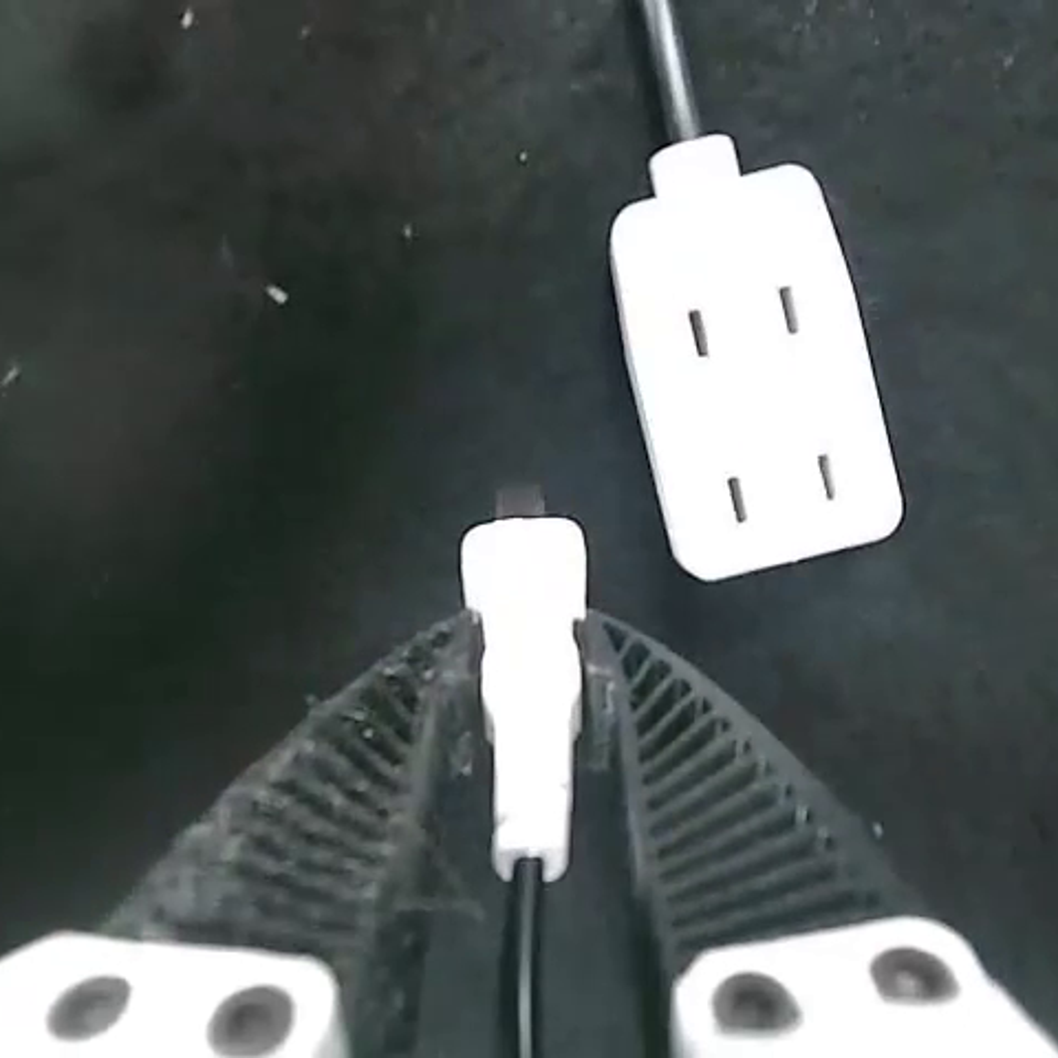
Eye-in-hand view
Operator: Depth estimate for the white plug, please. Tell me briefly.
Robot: Estimated at 12.2 centimetres.
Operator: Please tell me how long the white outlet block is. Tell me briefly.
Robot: 5.8 centimetres.
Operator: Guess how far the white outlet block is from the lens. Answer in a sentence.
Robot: It's roughly 13.0 centimetres from the lens.
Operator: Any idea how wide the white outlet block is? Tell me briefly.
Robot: 3.0 centimetres wide.
